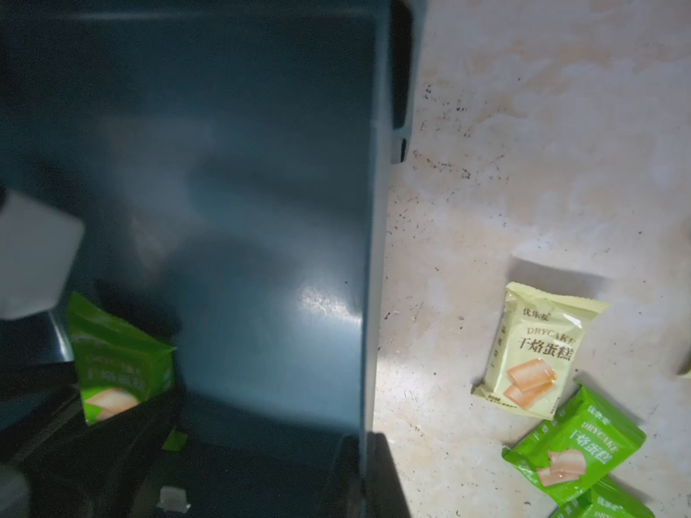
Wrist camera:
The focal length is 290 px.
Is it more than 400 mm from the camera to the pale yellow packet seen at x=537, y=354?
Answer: nope
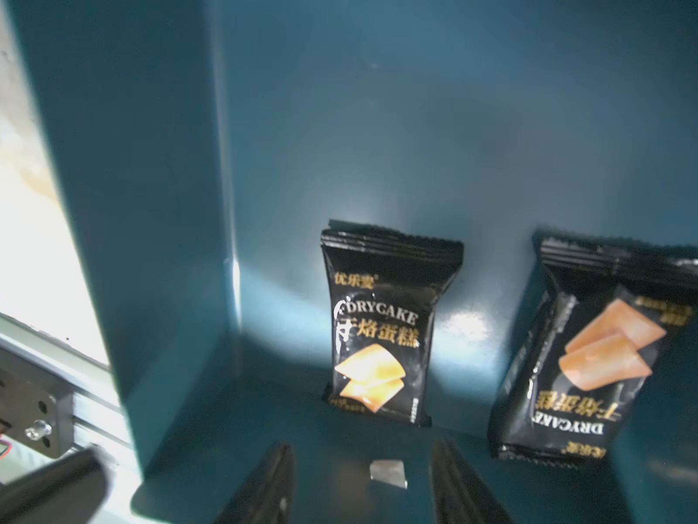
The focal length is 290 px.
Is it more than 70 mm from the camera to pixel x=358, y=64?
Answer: yep
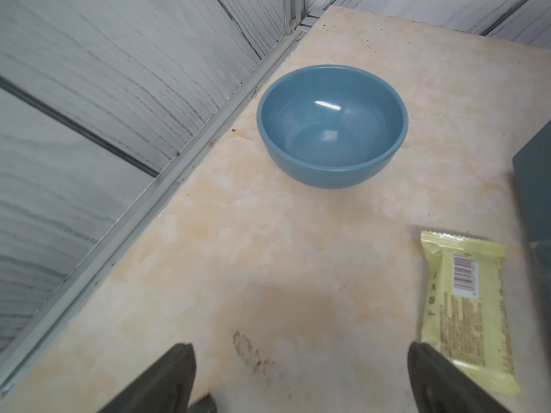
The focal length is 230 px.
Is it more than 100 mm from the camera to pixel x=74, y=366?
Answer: yep
